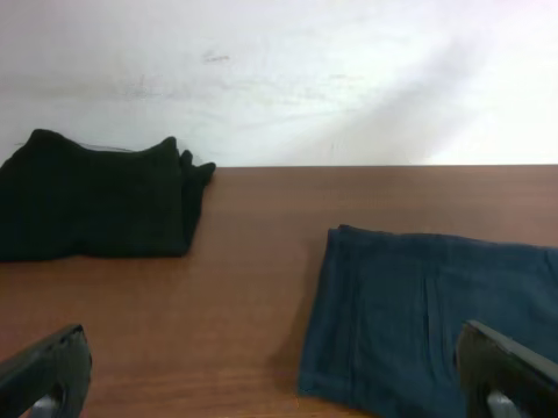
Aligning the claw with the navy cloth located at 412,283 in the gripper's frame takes 13.6 centimeters right and 16.0 centimeters down.
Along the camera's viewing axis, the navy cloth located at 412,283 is 37.7 centimeters out.
